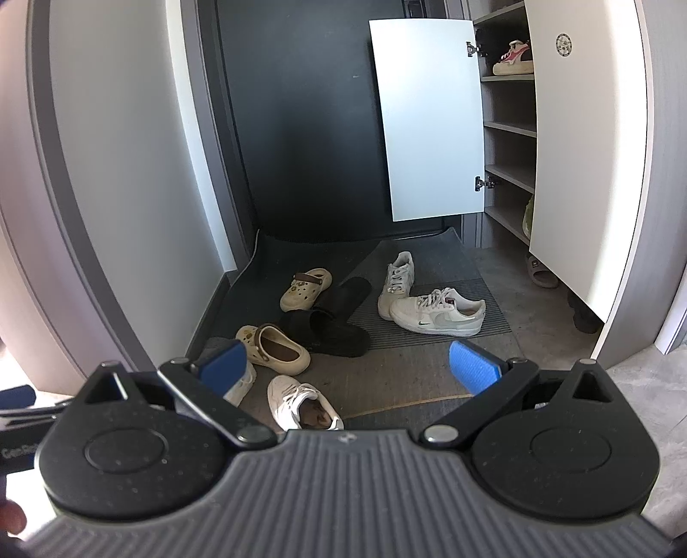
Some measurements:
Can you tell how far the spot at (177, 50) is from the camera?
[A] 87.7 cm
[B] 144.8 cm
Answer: [A]
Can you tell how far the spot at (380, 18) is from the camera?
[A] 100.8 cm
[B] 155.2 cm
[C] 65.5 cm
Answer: [A]
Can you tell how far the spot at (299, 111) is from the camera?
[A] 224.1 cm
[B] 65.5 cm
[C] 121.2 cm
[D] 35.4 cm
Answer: [C]
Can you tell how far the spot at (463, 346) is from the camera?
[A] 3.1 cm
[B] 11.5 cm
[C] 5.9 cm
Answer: [B]
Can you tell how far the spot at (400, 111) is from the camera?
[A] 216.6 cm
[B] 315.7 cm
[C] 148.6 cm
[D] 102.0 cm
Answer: [D]
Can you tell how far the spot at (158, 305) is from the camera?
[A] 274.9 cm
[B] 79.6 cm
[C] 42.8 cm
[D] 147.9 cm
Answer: [B]
